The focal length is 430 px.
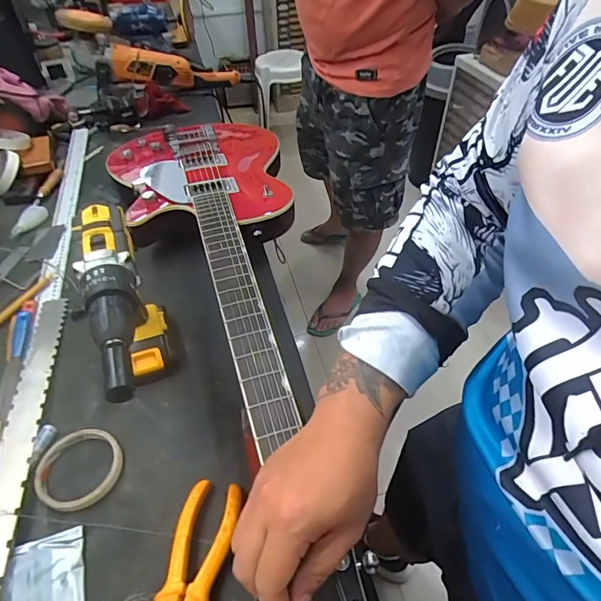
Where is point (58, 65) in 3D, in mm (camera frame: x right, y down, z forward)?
(-680, -661, 1196)

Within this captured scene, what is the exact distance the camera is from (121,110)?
98.4 cm

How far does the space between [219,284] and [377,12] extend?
0.682 metres

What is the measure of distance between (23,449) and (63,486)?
0.212 feet

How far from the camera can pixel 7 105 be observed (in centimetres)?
87.1

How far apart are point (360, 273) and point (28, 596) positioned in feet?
4.380

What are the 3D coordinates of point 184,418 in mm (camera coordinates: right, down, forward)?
(-140, 141, 511)

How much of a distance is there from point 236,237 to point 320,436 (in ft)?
1.153

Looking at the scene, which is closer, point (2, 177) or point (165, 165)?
point (165, 165)

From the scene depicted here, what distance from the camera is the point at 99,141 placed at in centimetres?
99.1

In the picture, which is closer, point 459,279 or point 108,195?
point 459,279

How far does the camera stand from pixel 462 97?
1.553m

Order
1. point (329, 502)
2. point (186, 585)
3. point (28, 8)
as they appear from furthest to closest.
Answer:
point (28, 8) → point (186, 585) → point (329, 502)

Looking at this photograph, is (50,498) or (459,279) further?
(50,498)

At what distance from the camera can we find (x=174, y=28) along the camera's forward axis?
133.8 centimetres

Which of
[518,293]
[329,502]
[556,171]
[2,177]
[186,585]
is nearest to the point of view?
[556,171]

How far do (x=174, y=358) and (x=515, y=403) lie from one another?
414 mm

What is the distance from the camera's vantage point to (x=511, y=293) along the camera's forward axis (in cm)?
23.6

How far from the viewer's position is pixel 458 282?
320 mm

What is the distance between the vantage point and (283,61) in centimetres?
210.2

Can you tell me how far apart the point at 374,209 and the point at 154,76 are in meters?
0.685

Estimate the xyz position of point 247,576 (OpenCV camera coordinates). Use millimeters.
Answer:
(-34, 177, 273)

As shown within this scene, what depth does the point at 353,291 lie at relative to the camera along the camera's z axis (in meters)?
1.607
